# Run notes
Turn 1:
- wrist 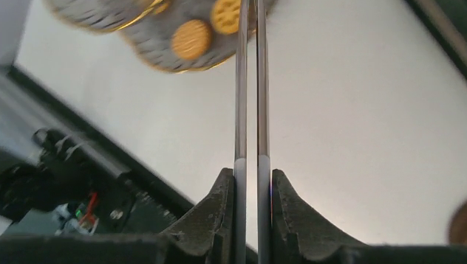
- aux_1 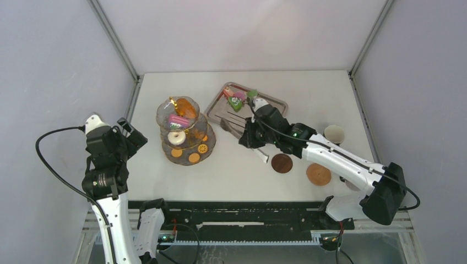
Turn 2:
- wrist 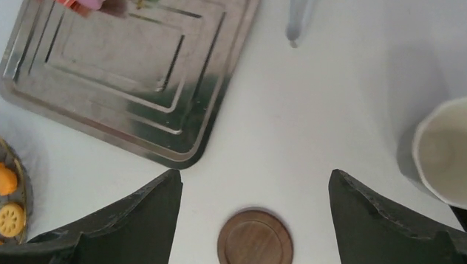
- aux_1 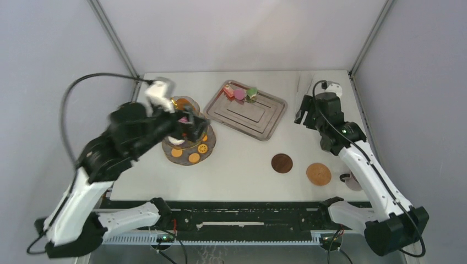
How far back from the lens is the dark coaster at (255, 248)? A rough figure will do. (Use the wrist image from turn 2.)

36 cm

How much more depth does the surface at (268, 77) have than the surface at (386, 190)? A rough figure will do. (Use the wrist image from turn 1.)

6 cm

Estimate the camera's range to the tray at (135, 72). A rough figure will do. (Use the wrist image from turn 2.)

44 cm

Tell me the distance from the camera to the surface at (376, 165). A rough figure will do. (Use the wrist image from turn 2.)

33 cm

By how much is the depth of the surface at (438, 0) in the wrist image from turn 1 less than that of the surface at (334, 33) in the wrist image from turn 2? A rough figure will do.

9 cm

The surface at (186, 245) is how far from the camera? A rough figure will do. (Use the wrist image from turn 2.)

39 cm

